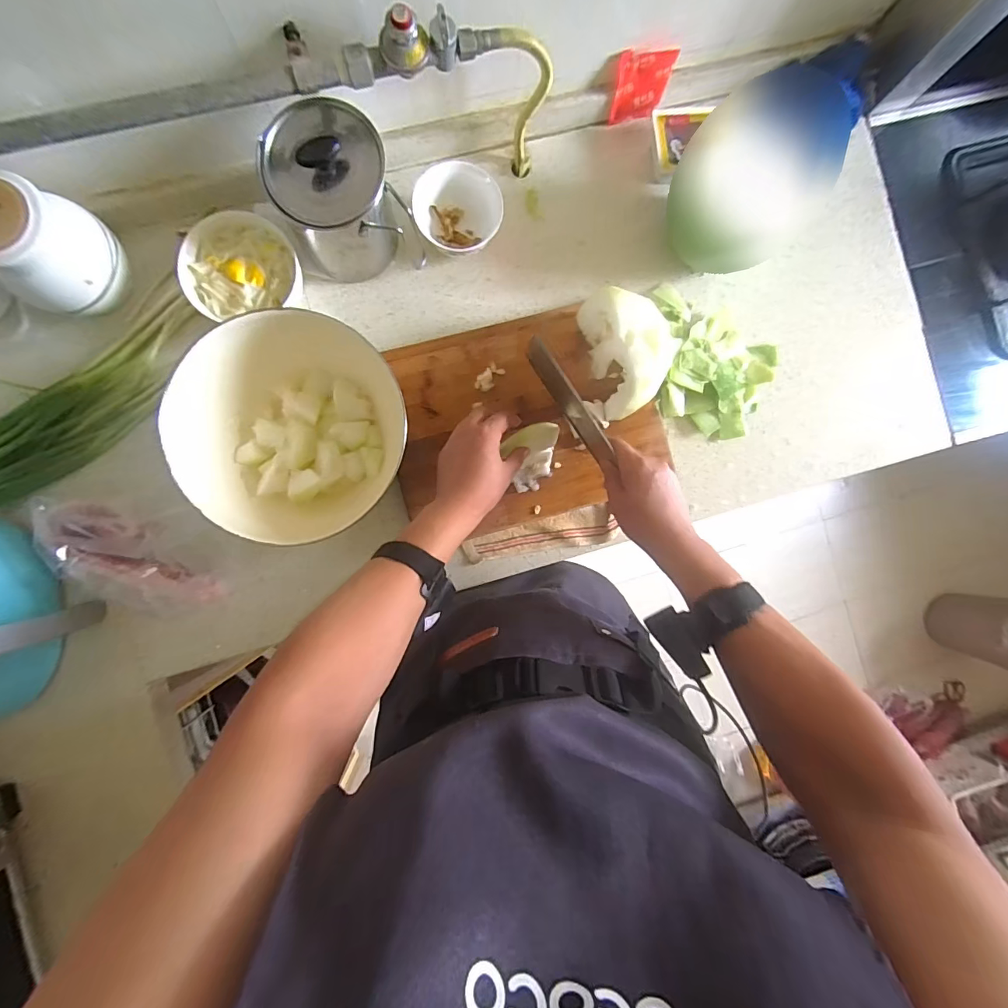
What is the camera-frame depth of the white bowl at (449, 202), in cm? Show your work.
Edges: (457, 159), (457, 255)
Physical size across the line of sight ≈ 12.8 cm
Size in the image = 255 - 159 = 96 px
Focal length ≈ 440 px
Depth = focal length × physical size / size in the image = 440 × 12.8 / 96 = 58.7 cm
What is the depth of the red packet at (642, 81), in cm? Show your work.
Edges: (643, 48), (642, 118)
Physical size across the line of sight ≈ 9.5 cm
Size in the image = √((643 - 642)² + (118 - 48)²) = 70 px
Depth = focal length × physical size / size in the image = 440 × 9.5 / 70 = 59.7 cm
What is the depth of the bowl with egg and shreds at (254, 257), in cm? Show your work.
Edges: (175, 270), (301, 270)
Physical size across the line of sight ≈ 16.3 cm
Size in the image = 301 - 175 = 126 px
Depth = focal length × physical size / size in the image = 440 × 16.3 / 126 = 56.9 cm
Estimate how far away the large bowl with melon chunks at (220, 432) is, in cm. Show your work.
Edges: (156, 422), (407, 422)
Physical size across the line of sight ≈ 31.4 cm
Size in the image = 407 - 156 = 251 px
Depth = focal length × physical size / size in the image = 440 × 31.4 / 251 = 55.0 cm
